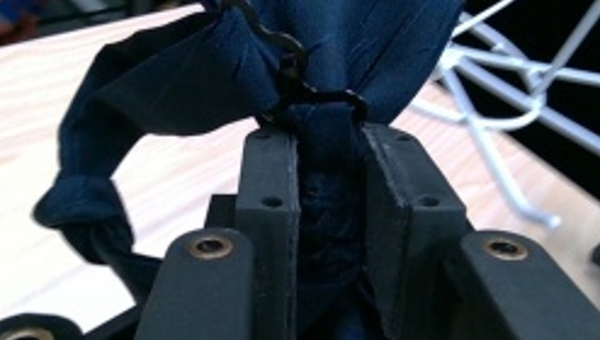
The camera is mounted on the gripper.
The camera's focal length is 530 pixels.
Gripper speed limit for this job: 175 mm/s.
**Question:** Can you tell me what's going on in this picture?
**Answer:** A black gripper's jaws are closed around a piece of dark navy fabric above a light wood-look table, with a white wire rack in the background.

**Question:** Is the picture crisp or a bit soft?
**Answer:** A bit soft and blurry

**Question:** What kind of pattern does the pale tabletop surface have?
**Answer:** Faint wood grain

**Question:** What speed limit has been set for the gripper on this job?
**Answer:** The gripper speed limit is 175 mm/s.

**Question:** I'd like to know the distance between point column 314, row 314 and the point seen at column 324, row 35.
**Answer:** 5.6 centimeters

